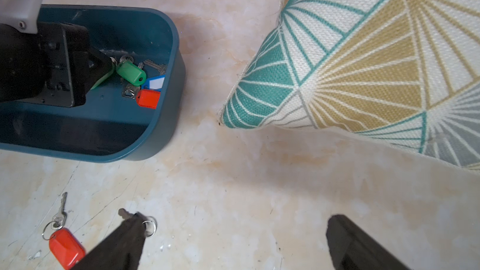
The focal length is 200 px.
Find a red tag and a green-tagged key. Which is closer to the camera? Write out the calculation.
Red tag: at (66, 248), depth: about 21.2 cm
Green-tagged key: at (135, 75), depth: about 27.1 cm
Comparison: 21.2 < 27.1
Closer to the camera: red tag
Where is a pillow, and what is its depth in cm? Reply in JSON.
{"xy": [386, 56], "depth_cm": 12.1}
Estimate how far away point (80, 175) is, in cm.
24.0
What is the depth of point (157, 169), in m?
0.235
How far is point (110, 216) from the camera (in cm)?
22.2
